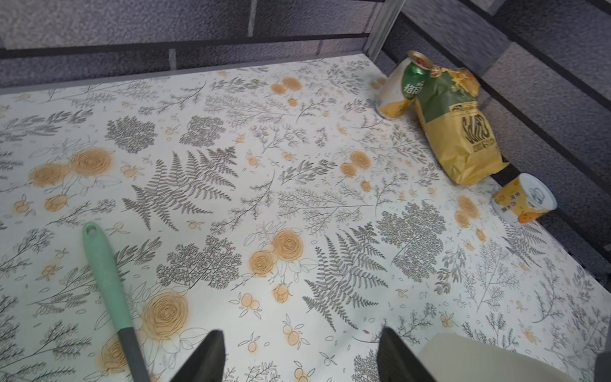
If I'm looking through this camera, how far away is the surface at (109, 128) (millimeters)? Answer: Close to 335 mm.
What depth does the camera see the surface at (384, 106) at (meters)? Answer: That's 0.551 m.
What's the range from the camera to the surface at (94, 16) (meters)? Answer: Looks like 0.347 m.
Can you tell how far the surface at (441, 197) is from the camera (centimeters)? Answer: It's about 48.7 cm away.
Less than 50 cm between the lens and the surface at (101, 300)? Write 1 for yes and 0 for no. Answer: 1
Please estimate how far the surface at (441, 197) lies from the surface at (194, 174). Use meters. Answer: roughly 0.422 m
